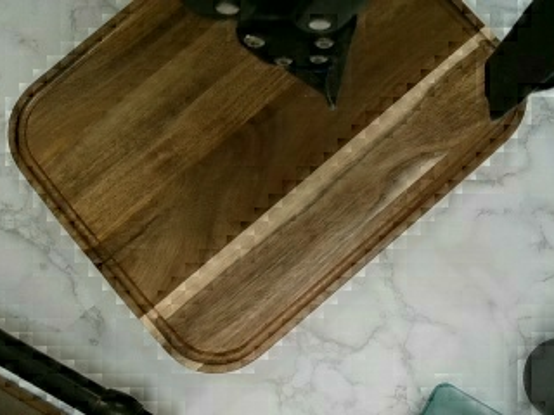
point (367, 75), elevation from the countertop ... 1.7 cm
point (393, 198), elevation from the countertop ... 1.5 cm
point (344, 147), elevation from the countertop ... 1.6 cm
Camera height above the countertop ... 47.1 cm
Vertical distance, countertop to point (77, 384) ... 7.9 cm
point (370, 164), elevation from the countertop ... 1.6 cm
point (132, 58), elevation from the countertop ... 1.5 cm
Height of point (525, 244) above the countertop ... 0.0 cm
